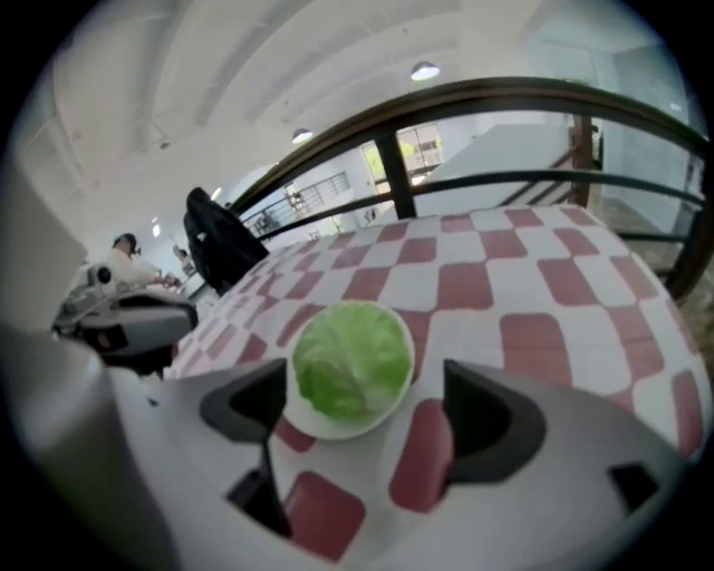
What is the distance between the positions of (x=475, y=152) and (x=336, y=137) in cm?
164.9

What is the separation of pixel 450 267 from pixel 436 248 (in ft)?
0.183

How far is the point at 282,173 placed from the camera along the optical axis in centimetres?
49.5

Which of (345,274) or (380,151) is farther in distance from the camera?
(380,151)

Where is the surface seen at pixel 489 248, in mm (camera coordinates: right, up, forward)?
(192, 48, 213)

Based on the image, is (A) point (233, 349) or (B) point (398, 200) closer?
(A) point (233, 349)

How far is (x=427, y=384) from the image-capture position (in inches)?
4.70

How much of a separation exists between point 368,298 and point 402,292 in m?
0.046

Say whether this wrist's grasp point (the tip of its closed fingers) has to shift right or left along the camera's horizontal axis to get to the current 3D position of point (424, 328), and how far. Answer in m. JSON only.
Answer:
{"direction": "right", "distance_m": 0.072}

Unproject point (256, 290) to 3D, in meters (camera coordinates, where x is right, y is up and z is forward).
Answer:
(-0.278, -0.027, 0.403)

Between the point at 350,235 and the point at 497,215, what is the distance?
345 mm

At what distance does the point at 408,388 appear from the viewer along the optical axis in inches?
4.81

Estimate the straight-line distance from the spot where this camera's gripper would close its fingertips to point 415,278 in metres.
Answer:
0.155

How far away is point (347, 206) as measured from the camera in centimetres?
54.1

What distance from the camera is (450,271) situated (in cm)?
20.9

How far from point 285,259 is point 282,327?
31.8cm

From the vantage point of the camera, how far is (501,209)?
0.922 ft

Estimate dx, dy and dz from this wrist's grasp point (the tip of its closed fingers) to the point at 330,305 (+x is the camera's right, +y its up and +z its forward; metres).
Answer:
(-0.038, 0.016, 0.139)

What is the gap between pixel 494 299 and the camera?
152 millimetres

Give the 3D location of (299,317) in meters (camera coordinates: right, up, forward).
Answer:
(-0.095, -0.057, 0.248)

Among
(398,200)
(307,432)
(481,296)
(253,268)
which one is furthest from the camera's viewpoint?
(253,268)

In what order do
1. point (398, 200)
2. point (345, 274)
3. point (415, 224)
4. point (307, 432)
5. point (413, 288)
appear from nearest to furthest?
point (307, 432), point (413, 288), point (345, 274), point (415, 224), point (398, 200)

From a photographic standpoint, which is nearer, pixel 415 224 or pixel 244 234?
pixel 415 224

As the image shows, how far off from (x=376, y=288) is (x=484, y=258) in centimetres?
16.0

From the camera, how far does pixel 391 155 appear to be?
0.367m

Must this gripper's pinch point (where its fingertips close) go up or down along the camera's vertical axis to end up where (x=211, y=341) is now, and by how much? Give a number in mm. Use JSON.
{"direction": "down", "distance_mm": 84}

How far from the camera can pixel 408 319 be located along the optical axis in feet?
0.582
